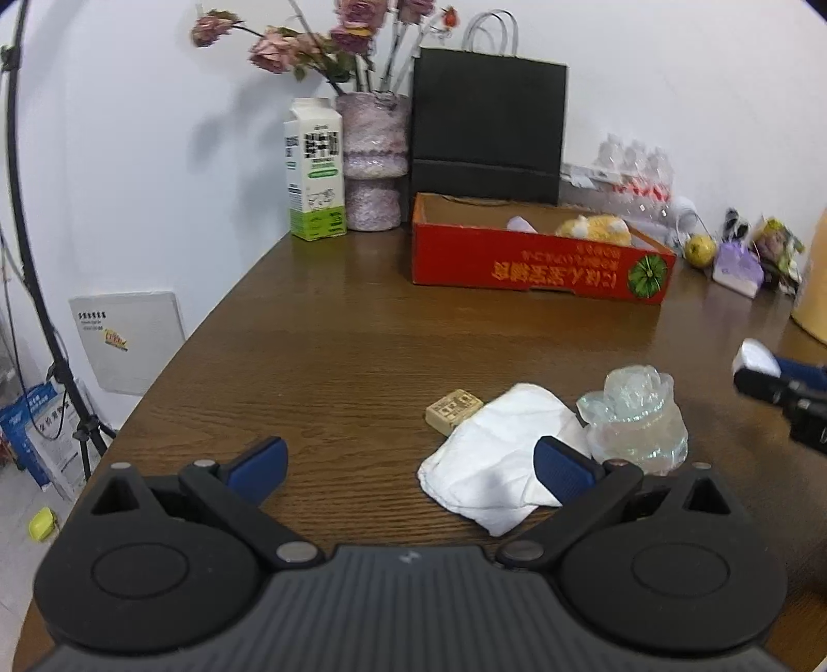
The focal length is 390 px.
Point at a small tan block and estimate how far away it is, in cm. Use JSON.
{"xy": [453, 408], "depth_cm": 23.4}
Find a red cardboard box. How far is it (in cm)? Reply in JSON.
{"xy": [537, 258], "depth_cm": 40.5}
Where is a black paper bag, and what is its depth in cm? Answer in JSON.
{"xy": [486, 129], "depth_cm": 55.5}
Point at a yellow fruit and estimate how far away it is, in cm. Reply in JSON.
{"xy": [700, 249], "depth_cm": 58.1}
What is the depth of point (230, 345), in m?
0.315
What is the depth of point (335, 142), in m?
0.539
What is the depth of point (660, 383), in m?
0.185
